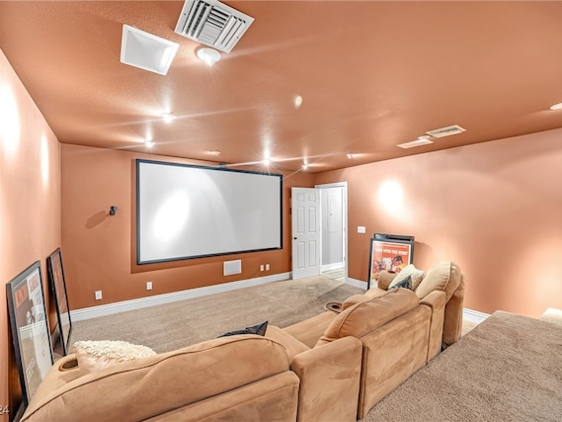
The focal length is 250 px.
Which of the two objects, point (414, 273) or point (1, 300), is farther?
point (414, 273)

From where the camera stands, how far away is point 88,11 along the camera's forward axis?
1.12 meters

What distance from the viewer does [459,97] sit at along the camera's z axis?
6.98 ft

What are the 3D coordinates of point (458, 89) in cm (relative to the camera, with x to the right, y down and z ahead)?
(135, -93, 199)

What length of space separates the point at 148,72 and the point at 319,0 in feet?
3.87

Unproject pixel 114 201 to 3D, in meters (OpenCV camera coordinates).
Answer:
(-2.51, -0.15, 3.66)

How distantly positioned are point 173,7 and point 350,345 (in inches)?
74.8

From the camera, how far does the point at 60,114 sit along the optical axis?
2259 millimetres

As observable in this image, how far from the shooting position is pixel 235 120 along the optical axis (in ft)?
8.32

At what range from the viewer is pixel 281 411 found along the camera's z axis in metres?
1.10

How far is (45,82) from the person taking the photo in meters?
1.69

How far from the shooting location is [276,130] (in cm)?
291

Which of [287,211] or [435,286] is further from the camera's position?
[287,211]

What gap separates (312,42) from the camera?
1388 mm

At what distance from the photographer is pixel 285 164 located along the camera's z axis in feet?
16.7

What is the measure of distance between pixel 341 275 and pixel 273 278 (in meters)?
1.72

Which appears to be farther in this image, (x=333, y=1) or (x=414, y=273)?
(x=414, y=273)

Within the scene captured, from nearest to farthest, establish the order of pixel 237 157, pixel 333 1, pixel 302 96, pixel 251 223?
pixel 333 1 < pixel 302 96 < pixel 237 157 < pixel 251 223

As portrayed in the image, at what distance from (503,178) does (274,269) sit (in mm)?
4084

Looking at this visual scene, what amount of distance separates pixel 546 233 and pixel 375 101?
9.03 ft

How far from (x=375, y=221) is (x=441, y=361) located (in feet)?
10.2

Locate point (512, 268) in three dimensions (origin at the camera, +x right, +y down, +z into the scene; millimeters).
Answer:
(2940, 733, 3362)

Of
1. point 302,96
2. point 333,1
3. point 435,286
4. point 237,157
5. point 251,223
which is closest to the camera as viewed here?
point 333,1
